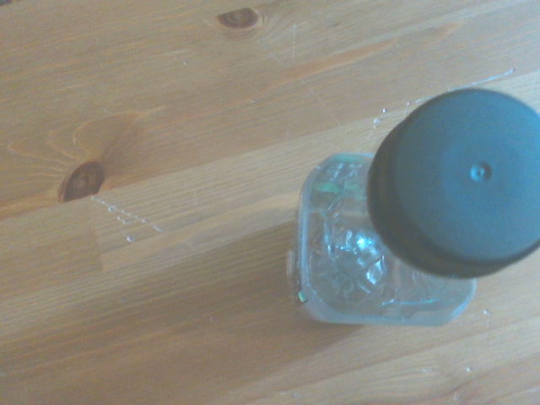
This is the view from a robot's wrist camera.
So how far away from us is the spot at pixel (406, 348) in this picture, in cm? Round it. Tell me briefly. The camera is 29 centimetres from the spot at pixel (406, 348).
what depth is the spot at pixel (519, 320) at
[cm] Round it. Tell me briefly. Close to 29 centimetres.
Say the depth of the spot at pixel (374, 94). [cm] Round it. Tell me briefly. 32 centimetres or so.
